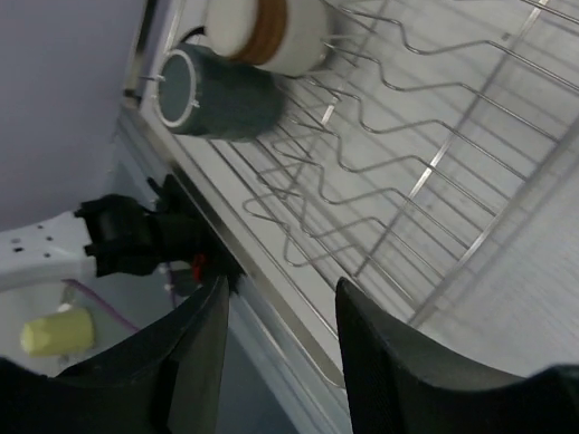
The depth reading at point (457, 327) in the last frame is 34.0 centimeters.
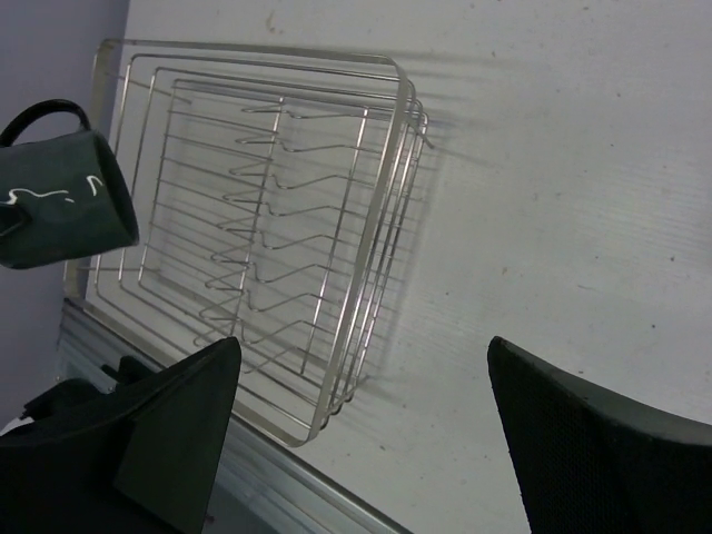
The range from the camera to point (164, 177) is 60.6 centimeters.
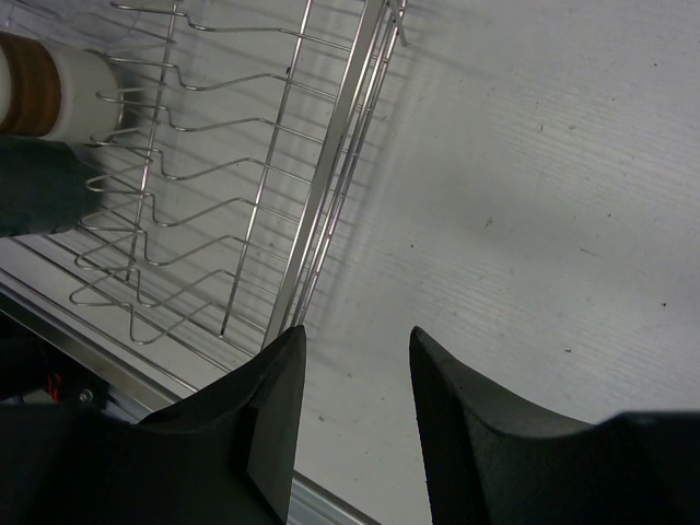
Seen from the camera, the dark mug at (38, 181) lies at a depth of 34.3 centimeters.
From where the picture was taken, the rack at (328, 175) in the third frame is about 20.4 centimeters away.
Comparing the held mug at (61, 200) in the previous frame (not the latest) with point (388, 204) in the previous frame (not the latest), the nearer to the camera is the held mug at (61, 200) in the previous frame (not the latest).
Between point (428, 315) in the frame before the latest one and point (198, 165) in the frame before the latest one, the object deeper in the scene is point (198, 165) in the frame before the latest one.
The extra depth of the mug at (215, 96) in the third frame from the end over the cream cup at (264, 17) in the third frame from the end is 5.9 centimeters.
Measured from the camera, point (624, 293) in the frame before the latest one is 32.3 centimeters away.
